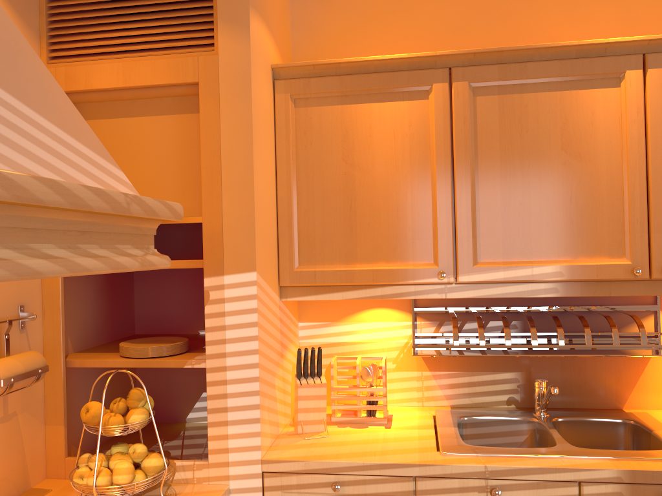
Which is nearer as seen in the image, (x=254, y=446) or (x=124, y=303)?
(x=254, y=446)

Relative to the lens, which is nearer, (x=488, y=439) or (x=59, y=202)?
(x=59, y=202)

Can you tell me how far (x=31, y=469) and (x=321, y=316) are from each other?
1.11 metres

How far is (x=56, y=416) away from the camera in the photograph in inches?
70.9

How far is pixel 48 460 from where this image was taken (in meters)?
1.81

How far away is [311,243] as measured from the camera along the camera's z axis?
6.45ft

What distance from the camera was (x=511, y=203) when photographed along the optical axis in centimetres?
187

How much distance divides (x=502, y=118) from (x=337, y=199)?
1.98ft

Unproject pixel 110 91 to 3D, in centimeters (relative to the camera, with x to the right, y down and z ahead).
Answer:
(-70, -50, 181)

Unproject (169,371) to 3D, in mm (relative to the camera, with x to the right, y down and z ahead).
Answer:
(-672, 511, 2380)

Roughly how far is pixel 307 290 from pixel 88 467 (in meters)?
0.85

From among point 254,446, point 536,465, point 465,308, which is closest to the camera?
point 536,465

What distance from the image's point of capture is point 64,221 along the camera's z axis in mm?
835

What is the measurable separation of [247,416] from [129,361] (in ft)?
1.40

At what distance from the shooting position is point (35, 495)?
168cm

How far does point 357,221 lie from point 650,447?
1.19 metres

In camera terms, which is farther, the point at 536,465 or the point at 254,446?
the point at 254,446

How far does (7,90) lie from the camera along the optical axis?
86 centimetres

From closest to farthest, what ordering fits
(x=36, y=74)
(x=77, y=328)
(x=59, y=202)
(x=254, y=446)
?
(x=59, y=202)
(x=36, y=74)
(x=254, y=446)
(x=77, y=328)

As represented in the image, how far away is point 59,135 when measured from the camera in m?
0.94

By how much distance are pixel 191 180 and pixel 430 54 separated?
88 centimetres

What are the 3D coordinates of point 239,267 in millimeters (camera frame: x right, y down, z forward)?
(-274, 57, 1715)

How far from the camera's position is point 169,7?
1.78 m
